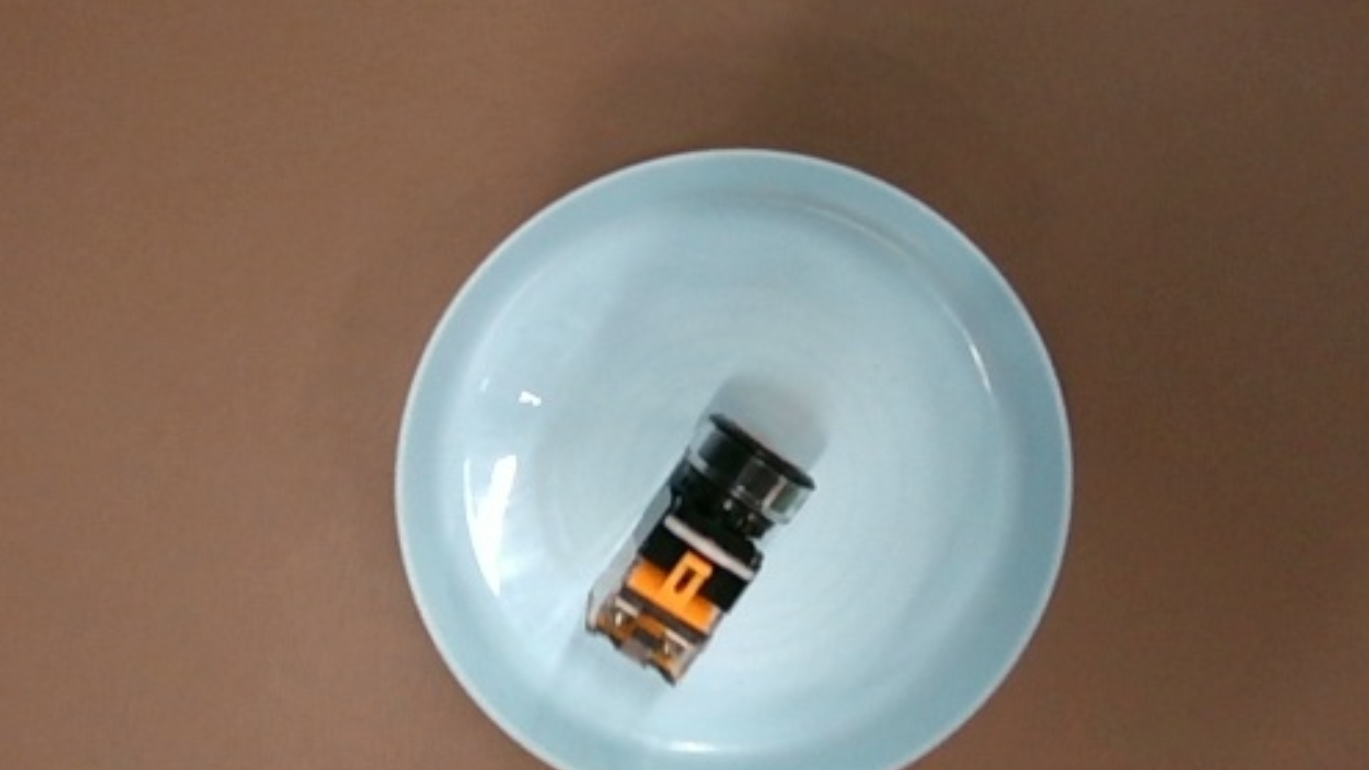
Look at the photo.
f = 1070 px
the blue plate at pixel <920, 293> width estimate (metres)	0.19
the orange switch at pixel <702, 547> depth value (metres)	0.27
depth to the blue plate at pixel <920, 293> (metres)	0.29
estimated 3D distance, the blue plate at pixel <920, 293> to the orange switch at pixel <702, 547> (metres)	0.09
